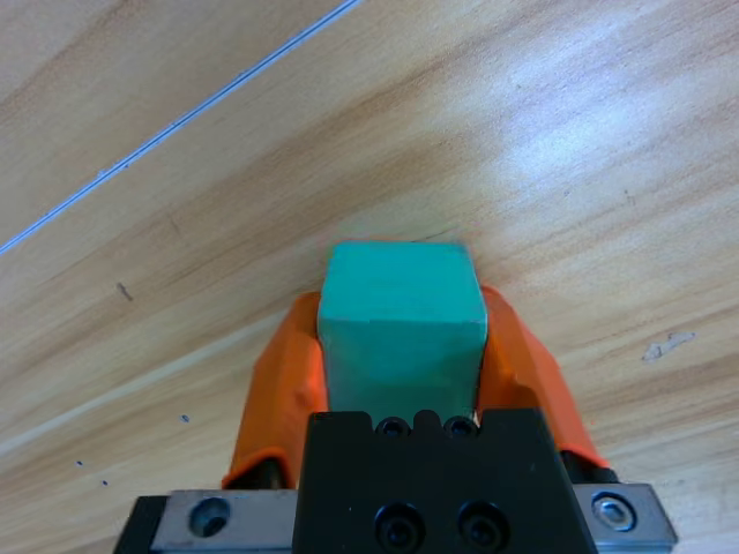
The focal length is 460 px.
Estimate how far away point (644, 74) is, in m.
0.112
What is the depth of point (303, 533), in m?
0.062
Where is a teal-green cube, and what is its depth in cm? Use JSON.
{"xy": [401, 312], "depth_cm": 11.0}
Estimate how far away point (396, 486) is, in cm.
6.8
